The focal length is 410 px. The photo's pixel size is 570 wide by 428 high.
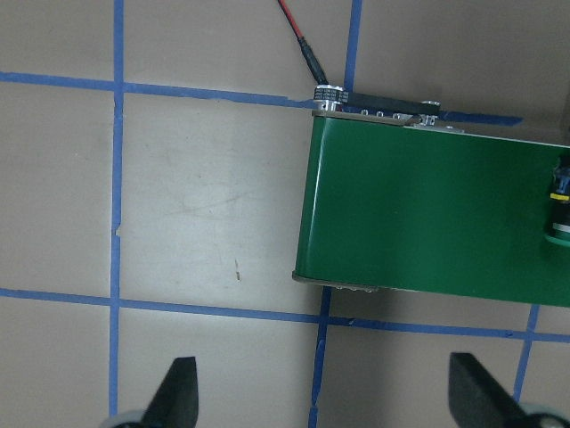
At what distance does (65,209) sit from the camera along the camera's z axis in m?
0.453

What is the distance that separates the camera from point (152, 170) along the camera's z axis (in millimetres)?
446

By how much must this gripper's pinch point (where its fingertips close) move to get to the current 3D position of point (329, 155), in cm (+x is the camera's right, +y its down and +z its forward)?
(2.5, -11.2, 21.2)

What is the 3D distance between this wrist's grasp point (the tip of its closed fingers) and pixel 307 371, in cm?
35.3

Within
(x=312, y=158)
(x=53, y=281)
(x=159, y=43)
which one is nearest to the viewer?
(x=312, y=158)

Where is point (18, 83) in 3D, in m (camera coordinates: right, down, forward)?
(-0.280, -0.138, 0.428)

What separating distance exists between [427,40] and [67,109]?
0.381 m

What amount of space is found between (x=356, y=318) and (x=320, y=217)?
158mm

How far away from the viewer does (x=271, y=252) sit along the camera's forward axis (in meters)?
0.463

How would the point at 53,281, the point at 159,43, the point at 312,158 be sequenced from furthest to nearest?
the point at 53,281 → the point at 159,43 → the point at 312,158

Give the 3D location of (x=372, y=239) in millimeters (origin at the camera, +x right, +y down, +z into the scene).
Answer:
(80, 22, 386)

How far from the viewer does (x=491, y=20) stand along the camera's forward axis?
16.44 inches

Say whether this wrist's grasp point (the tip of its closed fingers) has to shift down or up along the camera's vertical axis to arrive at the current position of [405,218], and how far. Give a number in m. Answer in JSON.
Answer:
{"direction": "up", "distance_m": 0.055}

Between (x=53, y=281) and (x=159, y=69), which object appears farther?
(x=53, y=281)

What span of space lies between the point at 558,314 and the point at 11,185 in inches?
24.86

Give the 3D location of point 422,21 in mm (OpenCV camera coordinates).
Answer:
(137, -196, 418)

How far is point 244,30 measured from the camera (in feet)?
1.375

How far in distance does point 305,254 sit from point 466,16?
29.0 centimetres

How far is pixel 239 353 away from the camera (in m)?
0.485

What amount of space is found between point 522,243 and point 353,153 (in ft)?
0.597

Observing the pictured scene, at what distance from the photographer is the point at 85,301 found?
47.4cm

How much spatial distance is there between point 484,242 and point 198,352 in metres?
0.334

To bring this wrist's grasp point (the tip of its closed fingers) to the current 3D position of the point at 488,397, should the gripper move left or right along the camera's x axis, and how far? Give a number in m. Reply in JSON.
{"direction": "right", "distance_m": 0.044}

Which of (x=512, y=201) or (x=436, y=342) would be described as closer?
(x=512, y=201)

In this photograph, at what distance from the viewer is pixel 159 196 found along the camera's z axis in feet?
1.479

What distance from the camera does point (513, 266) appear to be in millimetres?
391

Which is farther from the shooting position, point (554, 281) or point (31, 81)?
point (31, 81)
